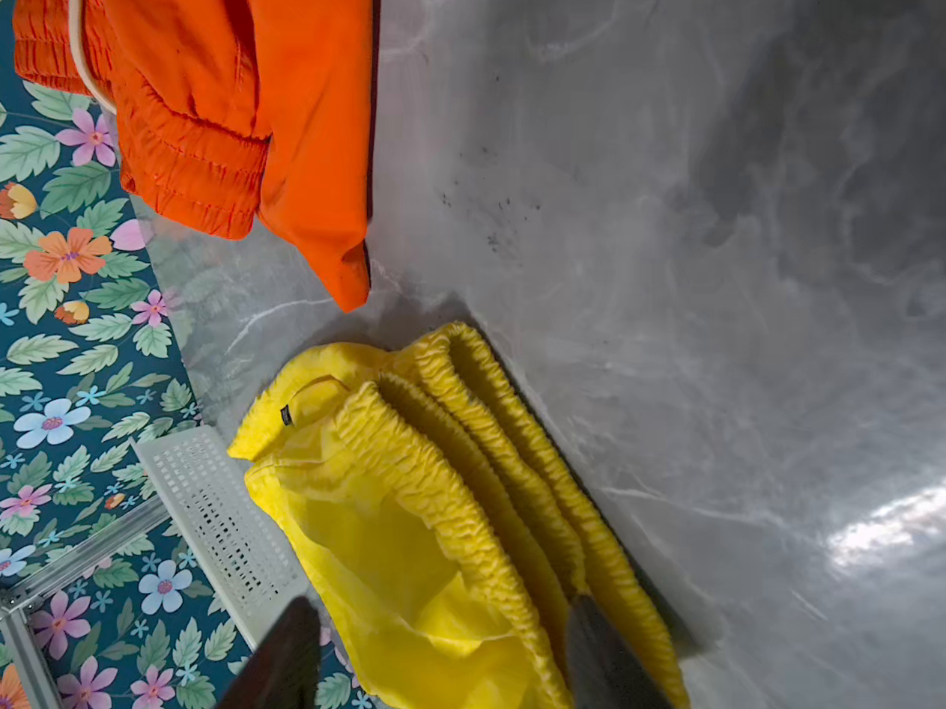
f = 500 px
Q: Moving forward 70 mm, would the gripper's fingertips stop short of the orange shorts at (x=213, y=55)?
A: Yes
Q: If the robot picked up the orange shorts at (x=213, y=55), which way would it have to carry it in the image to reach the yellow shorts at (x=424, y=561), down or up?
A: down
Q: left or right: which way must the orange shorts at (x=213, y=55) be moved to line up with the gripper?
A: right
